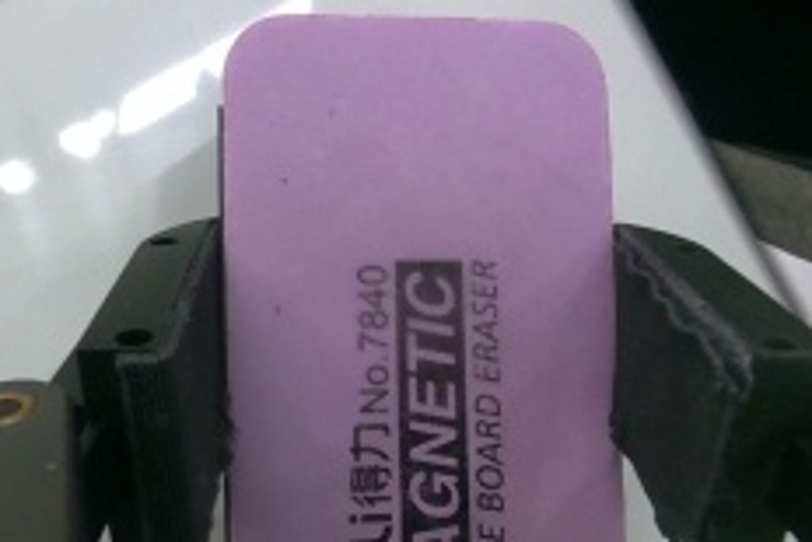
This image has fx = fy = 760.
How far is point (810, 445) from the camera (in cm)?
7.8
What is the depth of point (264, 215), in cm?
10.2
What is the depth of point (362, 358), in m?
0.103
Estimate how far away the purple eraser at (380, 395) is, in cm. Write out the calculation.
Physical size ≈ 5.2 cm
Edges: (234, 397), (612, 393)
Apparent size = √((612 − 234)² + (397 − 393)²) = 378 px
Distance from the camera = focal length × physical size ÷ apparent size = 760 × 5.2 ÷ 378 = 10.5 cm
